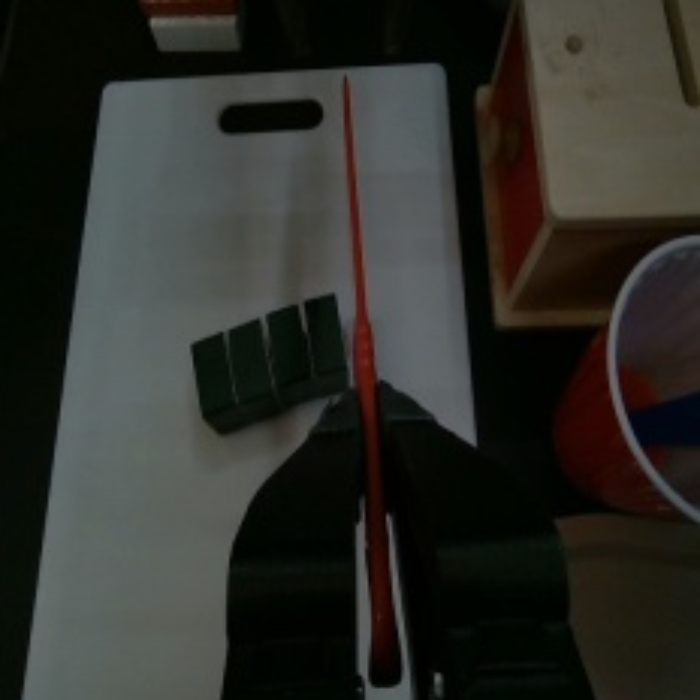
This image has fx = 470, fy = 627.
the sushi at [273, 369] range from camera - 27.7cm
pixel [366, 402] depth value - 12.4cm
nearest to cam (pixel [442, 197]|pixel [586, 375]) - Pixel [586, 375]
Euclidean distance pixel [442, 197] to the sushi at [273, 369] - 16.3cm
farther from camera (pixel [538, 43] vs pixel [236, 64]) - Pixel [236, 64]
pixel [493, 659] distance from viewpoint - 6.8cm
